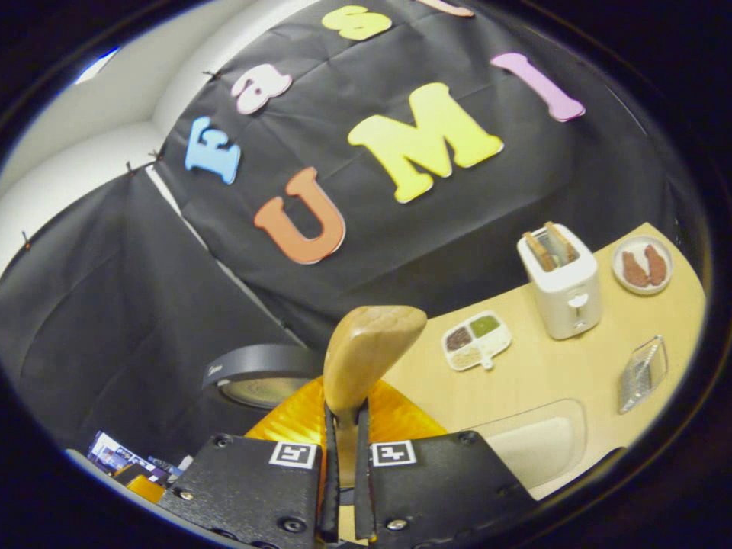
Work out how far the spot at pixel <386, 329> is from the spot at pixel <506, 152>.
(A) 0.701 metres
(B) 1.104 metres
A
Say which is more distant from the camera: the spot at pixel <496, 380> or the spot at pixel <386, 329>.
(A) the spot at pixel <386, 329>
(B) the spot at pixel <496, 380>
B
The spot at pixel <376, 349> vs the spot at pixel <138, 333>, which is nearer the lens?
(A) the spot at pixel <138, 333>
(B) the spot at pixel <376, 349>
B
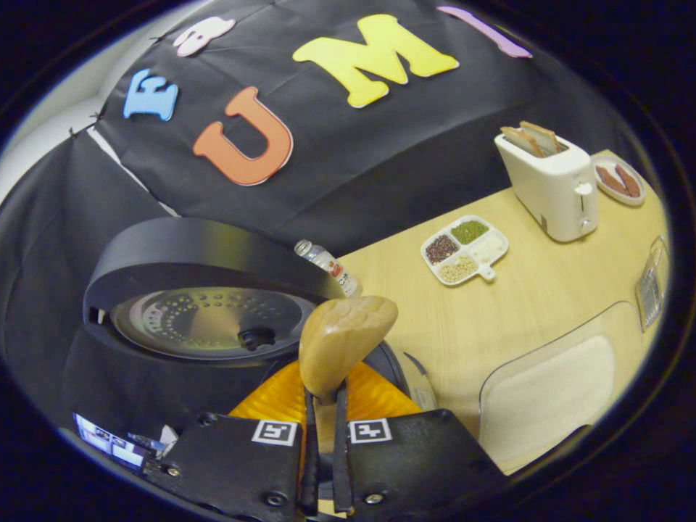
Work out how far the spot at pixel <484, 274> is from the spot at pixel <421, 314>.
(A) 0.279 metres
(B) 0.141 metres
B
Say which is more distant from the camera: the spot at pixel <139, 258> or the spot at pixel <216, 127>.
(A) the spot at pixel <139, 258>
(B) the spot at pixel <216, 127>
B
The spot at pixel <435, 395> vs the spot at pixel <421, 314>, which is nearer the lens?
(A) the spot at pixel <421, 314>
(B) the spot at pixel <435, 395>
B
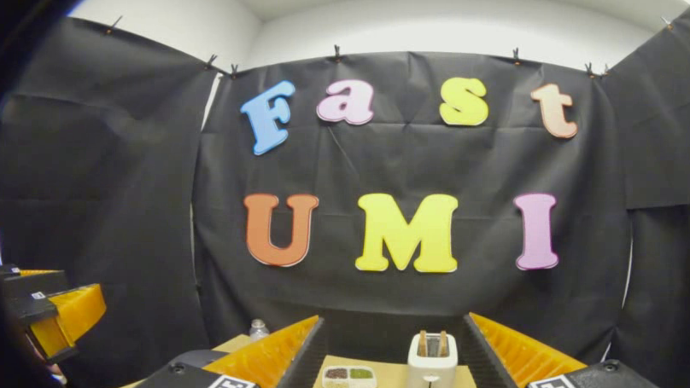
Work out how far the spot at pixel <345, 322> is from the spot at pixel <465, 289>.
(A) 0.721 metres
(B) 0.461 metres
B
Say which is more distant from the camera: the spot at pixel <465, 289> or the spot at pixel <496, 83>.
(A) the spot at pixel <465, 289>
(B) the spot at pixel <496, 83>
B
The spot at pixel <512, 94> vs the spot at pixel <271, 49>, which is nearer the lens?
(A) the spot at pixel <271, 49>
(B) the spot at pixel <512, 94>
B
